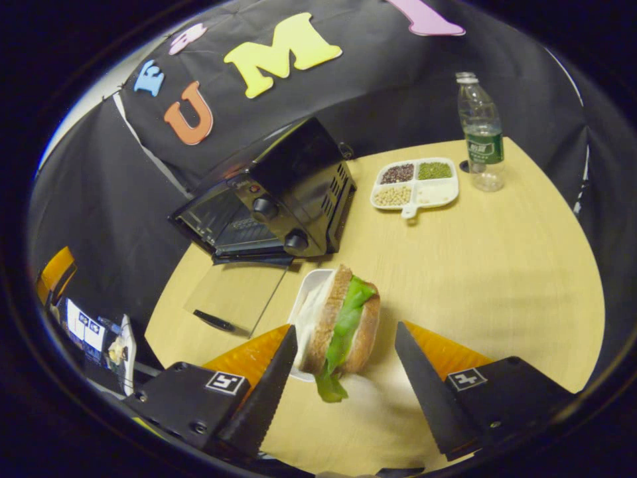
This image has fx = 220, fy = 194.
Question: dist pixel (479,136) to pixel (452,116) (metres)? Digits only.
Answer: 0.295

Question: From where the camera sits, does pixel (469,153) lie nearer than pixel (479,136)? Write 1 for yes and 0 for no.
Answer: 0

Question: Please tell me the depth of pixel (377,163) as seen from the camera. Measure in metres. Digits only.
Answer: 0.472

Question: Camera-to-pixel (223,256) range (metres)? Digits only.
Answer: 0.476

Question: the depth at pixel (355,247) (metres)? Digits only.
Answer: 0.333

